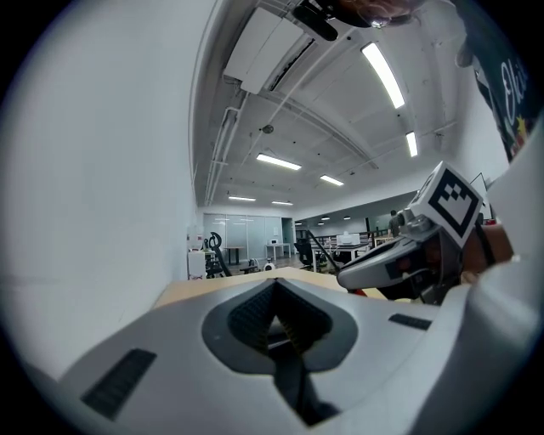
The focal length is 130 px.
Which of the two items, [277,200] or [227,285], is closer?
[227,285]

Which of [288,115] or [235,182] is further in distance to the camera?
[235,182]

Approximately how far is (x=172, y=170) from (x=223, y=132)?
1319 millimetres

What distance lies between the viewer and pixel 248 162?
3.86 metres

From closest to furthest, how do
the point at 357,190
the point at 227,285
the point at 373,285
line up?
the point at 373,285, the point at 227,285, the point at 357,190

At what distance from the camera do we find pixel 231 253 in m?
4.96

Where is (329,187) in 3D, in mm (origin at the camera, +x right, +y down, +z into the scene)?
(2453, -1308, 5213)

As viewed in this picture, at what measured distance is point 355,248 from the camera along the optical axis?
2.21 m

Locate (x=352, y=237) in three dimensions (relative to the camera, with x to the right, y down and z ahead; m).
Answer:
(1.720, 0.435, 2.497)

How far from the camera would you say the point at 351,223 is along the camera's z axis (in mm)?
4962

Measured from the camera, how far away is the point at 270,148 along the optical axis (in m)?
3.28

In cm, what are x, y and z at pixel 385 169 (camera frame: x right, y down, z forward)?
(436.1, -186.1, 384.2)

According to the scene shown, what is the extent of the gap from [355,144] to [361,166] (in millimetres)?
1496

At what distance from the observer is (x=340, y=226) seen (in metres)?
5.09

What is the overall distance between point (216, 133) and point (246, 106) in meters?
0.98

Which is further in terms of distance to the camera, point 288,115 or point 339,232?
point 339,232

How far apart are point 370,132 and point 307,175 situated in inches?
107.43

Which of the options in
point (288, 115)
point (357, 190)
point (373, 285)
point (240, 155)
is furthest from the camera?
point (357, 190)

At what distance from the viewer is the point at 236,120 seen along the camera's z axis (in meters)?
1.61

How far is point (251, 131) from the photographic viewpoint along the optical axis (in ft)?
8.60

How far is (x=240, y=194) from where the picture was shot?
5364 mm

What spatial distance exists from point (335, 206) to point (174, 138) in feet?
17.46

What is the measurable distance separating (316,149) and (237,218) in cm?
387.6
